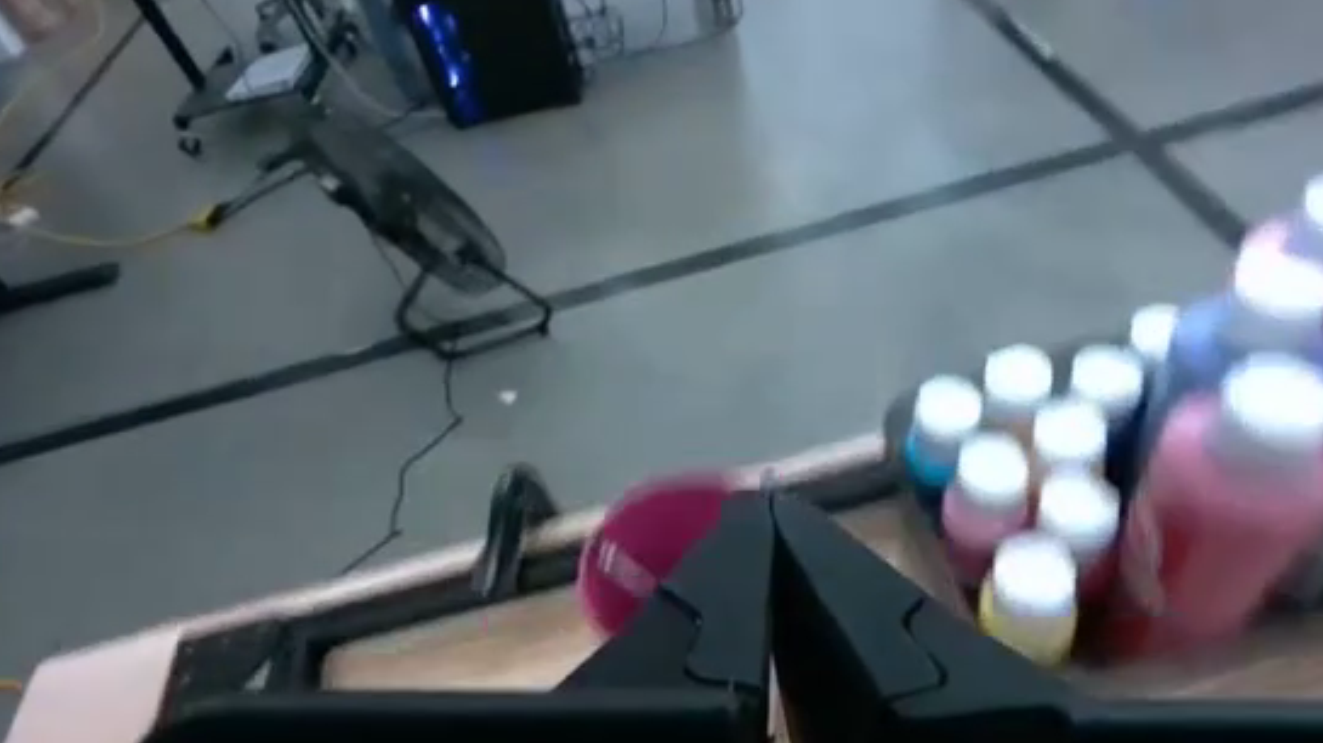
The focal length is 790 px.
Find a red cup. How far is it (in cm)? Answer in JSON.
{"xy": [663, 515], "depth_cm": 30.3}
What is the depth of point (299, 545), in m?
1.541
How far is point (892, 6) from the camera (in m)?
2.570
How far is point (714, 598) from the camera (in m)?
0.073
